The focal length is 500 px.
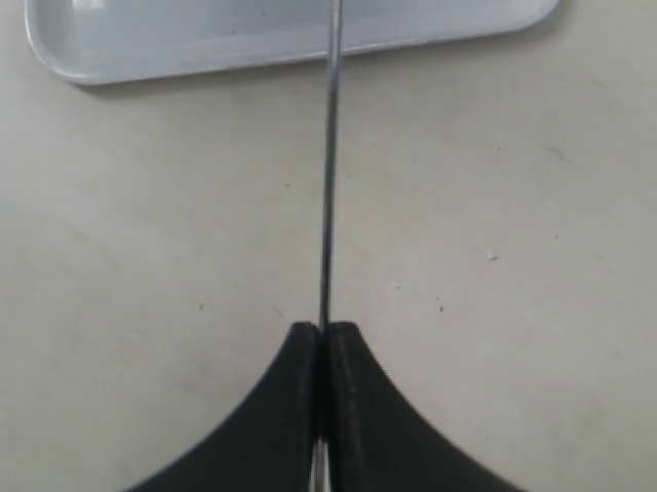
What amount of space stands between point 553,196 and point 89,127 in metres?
0.226

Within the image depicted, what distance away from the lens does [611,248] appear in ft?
0.791

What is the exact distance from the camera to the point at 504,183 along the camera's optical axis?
245 millimetres

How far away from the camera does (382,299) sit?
0.237 meters

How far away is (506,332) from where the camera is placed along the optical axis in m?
0.235

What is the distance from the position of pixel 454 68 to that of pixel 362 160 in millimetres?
66

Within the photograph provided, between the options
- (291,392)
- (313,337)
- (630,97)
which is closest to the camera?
(291,392)

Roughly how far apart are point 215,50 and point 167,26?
0.094ft

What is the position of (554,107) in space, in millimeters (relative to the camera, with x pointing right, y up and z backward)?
(112, 58, -250)

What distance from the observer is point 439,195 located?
0.244 m

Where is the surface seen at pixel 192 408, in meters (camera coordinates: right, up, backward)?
(-0.061, -0.083, -0.230)

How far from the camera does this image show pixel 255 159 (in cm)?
24.6

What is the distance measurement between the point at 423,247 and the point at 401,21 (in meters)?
0.113

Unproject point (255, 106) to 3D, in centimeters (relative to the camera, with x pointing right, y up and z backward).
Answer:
(-3.5, 5.9, -25.0)

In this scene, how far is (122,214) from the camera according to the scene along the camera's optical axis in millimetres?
242

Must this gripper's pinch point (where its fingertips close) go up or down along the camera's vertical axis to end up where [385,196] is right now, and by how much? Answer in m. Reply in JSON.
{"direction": "up", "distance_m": 0.046}

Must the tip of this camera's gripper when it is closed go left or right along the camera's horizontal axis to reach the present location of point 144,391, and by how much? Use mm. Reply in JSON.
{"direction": "left", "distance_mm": 82}

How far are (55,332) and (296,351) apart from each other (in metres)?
0.181

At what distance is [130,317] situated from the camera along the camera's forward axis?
23.5cm

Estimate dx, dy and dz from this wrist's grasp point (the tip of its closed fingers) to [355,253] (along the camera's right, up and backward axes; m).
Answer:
(0.014, 0.018, -0.120)

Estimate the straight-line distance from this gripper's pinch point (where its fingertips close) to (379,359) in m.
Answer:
0.119

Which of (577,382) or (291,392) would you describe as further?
(577,382)

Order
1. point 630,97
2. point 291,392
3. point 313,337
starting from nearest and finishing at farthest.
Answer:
point 291,392
point 313,337
point 630,97

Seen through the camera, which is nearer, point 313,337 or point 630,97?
point 313,337

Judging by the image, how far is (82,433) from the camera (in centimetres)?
22.8

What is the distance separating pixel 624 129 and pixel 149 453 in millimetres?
270
